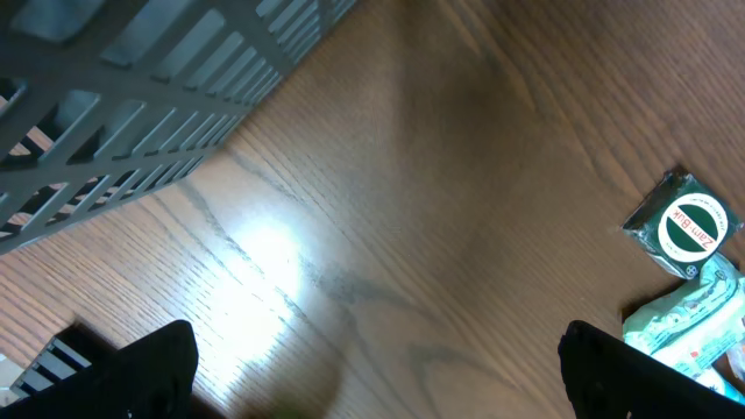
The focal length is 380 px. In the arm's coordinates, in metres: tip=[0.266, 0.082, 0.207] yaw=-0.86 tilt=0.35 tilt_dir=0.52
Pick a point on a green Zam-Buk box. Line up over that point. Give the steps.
Green Zam-Buk box: pixel (681, 222)
Going straight down, the gripper lands at: (356, 220)
Gap right in the picture: about 0.257 m
Gap up in the picture: about 0.002 m
Picture right, in the arm's axes = (cos(yaw), sin(yaw)) = (cos(-0.86), sin(-0.86)) = (0.652, -0.758)
Picture up, in the arm's axes = (-sin(yaw), cos(yaw)) = (0.758, 0.652)
Move = gap right * picture right + gap up * picture up = 0.257 * (0.652, -0.758) + 0.002 * (0.758, 0.652) = (0.169, -0.194) m
Target = tip + move = (0.266, 0.082) + (0.169, -0.194) = (0.435, -0.112) m
Distance to move = sqrt(0.169^2 + (-0.194)^2) = 0.257 m
Lined up to begin with (within 0.02 m)? 0.257 >= 0.02, so no
